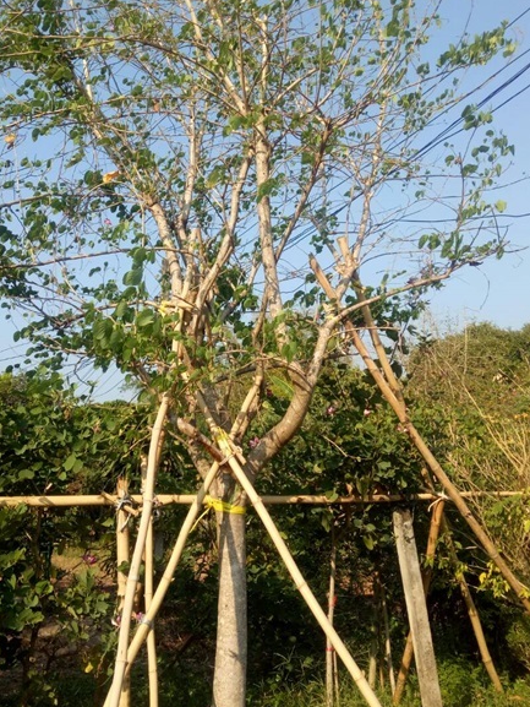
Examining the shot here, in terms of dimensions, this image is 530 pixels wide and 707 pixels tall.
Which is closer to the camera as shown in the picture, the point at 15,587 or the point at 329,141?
the point at 15,587

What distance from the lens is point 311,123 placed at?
4.83 meters

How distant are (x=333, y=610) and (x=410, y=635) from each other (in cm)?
56

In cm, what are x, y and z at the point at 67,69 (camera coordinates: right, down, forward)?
(-105, -151, 449)

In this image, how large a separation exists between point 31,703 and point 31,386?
1872 mm

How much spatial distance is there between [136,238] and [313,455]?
1.81 meters

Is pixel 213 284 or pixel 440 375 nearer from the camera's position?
pixel 213 284

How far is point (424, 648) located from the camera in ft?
16.7

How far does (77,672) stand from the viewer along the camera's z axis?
18.3 feet

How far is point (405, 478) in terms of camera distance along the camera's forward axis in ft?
17.6

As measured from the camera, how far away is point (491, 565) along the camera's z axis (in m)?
5.36

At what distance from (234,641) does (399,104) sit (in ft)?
9.86

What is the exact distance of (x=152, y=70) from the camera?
16.0 feet

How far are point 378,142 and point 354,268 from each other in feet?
2.55

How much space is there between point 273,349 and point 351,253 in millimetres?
950

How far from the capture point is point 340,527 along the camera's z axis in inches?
220

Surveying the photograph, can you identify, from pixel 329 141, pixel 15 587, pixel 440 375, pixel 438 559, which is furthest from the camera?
pixel 440 375

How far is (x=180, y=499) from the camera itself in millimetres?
4197

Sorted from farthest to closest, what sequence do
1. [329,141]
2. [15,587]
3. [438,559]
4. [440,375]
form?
[440,375] > [438,559] > [329,141] > [15,587]

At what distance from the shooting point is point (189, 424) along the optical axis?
4189mm

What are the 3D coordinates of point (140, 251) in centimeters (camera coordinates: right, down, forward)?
(-54, -44, 367)

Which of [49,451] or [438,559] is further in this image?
[438,559]

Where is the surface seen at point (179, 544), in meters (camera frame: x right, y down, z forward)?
(-0.35, 0.78, 3.57)
